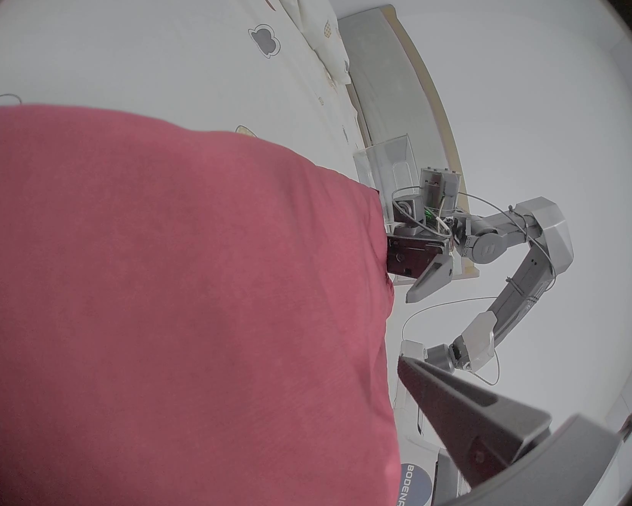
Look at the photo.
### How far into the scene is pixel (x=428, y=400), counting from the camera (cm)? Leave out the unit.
6.1

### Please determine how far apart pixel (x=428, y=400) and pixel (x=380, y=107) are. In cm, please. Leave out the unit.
104.8

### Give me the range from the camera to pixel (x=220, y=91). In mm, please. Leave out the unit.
107

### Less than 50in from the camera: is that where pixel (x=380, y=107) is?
Yes

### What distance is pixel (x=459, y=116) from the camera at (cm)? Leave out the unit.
74.1

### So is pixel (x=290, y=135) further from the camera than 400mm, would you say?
No

